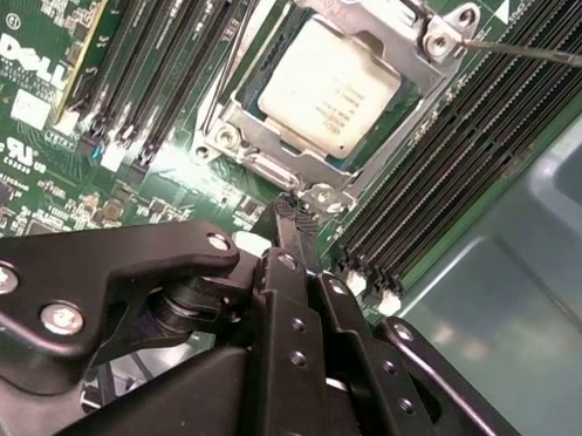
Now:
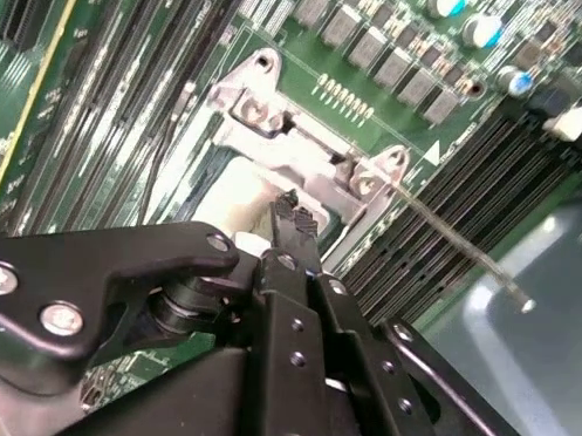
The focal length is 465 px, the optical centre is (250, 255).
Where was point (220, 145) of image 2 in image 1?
[300, 7]
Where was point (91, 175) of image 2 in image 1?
[168, 47]
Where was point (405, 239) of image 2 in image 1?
[473, 107]
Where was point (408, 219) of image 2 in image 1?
[476, 82]
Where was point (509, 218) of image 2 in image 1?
[578, 79]
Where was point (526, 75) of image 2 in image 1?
out of view
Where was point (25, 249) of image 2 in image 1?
on the gripper
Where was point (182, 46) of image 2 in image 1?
out of view
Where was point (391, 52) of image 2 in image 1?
out of view
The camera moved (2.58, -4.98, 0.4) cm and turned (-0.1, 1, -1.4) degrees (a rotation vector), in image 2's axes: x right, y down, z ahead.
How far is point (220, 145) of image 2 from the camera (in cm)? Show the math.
Match in image 1: (300, 7)
Lens distortion: small
Without the rotation = (300, 7) rotated by (0.1, -1, 1.4) degrees = (298, 8)
Shift in y = 8 - 145 = -137 px
Pixels from centre = 8 - 255 = -247 px
Depth = (focal length × move down - pixels from centre × move ahead) / shift = (465 × (-4.98) - (-247) × 0.4) / (-137) = (-2315.7 - (-98.8)) / (-137) = -2216.9 / (-137) = 16.2 cm
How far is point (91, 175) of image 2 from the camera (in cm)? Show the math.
Match in image 1: (168, 47)
Lens distortion: small
Without the rotation = (168, 47) rotated by (0.1, -1, 1.4) degrees = (165, 43)
Shift in y = 43 - 175 = -132 px
Pixels from centre = 43 - 255 = -212 px
Depth = (focal length × move down - pixels from centre × move ahead) / shift = (465 × (-4.98) - (-212) × 0.4) / (-132) = (-2315.7 - (-84.8)) / (-132) = -2230.9 / (-132) = 16.9 cm
